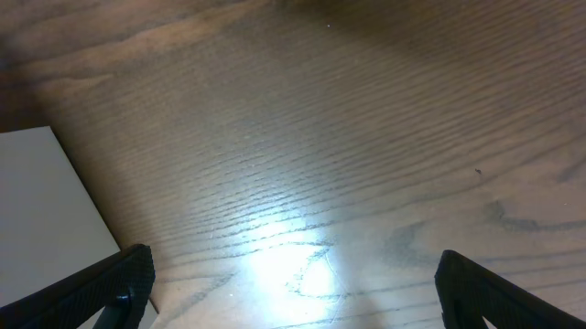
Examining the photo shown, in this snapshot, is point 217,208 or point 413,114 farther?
point 217,208

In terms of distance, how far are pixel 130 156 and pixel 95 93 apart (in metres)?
0.053

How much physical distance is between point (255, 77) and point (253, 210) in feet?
0.337

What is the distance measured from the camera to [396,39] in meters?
0.201

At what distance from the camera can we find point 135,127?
22.8cm

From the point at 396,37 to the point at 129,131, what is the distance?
20.8 cm

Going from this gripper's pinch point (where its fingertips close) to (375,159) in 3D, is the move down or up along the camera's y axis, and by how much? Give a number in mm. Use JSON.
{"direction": "up", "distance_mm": 38}

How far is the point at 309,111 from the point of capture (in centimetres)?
21.6

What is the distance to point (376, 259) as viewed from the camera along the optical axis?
0.241 m

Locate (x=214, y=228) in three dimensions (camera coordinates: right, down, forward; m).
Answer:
(-0.062, 0.053, 0.244)

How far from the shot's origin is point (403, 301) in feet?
0.813

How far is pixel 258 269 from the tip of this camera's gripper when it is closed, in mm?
166

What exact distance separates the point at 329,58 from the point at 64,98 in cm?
20.3

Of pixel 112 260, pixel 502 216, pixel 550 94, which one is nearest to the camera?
pixel 112 260

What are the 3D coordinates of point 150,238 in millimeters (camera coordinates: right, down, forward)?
(-118, 64, 250)

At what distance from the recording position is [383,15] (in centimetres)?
19.8

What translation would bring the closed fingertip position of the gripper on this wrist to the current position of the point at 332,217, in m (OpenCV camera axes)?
(0.034, 0.008, 0.140)

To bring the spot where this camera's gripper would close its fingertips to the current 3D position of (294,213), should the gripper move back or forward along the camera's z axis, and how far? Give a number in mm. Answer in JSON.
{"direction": "forward", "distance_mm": 141}

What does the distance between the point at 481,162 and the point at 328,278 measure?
0.488 feet

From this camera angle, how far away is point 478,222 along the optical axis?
22.8 centimetres

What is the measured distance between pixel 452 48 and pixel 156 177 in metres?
0.238

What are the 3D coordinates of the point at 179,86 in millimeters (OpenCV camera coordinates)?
(-82, -57, 218)

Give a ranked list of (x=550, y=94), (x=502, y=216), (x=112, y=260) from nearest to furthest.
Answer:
(x=112, y=260) < (x=550, y=94) < (x=502, y=216)

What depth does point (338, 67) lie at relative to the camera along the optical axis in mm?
208

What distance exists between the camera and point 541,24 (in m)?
0.193

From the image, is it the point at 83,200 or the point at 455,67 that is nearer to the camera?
the point at 455,67
